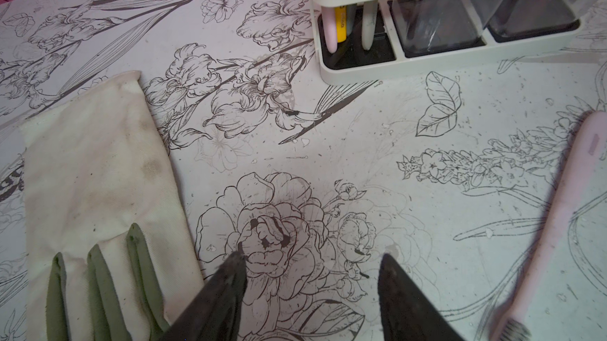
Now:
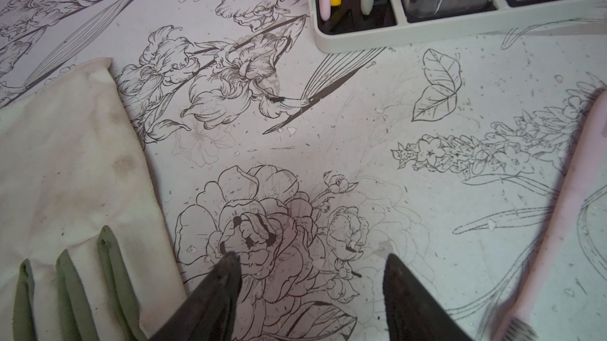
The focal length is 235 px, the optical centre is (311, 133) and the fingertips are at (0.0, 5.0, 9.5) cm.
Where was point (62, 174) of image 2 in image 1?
[94, 175]
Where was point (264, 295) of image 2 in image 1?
[278, 293]
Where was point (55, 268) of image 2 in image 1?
[86, 261]
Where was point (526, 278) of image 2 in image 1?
[521, 282]
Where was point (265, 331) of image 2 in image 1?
[279, 326]
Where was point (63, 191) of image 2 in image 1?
[95, 191]
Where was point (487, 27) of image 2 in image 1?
[477, 60]
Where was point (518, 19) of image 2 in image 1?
[505, 52]
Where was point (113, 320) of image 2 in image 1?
[139, 310]
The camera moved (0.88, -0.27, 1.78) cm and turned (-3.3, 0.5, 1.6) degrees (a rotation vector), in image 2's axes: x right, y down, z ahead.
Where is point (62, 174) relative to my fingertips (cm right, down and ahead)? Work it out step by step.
Same point in image 1: (94, 175)
Lens distortion: small
Corrected for the turn = (94, 175) rotated by (3.3, -0.5, -1.6) degrees = (93, 167)
Shift in x = 93 - 62 = 31 px
Pixels from centre = 93 - 311 = -218 px
Depth = (focal length * move right - pixels from centre * move ahead) / shift = (235 * 0.88 - (-218) * 1.78) / 31 = (206.8 - (-388.04)) / 31 = 594.84 / 31 = 19.2 cm
Right of the camera: about -20.5 cm
Down from the camera: about 3.2 cm
Offset = (right, down, depth) - fingertips = (-20.5, 3.2, 19.2) - (0.0, 5.0, 9.5) = (-20.5, -1.8, 9.7) cm
Between the fingers? no
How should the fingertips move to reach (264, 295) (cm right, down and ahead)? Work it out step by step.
Same point in image 1: (278, 293)
Lens distortion: small
Corrected for the turn = (278, 293) rotated by (3.3, -0.5, -1.6) degrees = (281, 275)
Shift in y = 275 - 295 = -20 px
Pixels from centre = 275 - 133 = 142 px
Depth = (focal length * move down - pixels from centre * move ahead) / shift = (235 * (-0.27) - 142 * 1.78) / (-20) = (-63.45 - 252.76) / (-20) = -316.21 / (-20) = 15.8 cm
Right of the camera: about -3.2 cm
Down from the camera: about 10.3 cm
Offset = (right, down, depth) - fingertips = (-3.2, 10.3, 15.8) - (0.0, 5.0, 9.5) = (-3.2, 5.3, 6.3) cm
Between the fingers? no
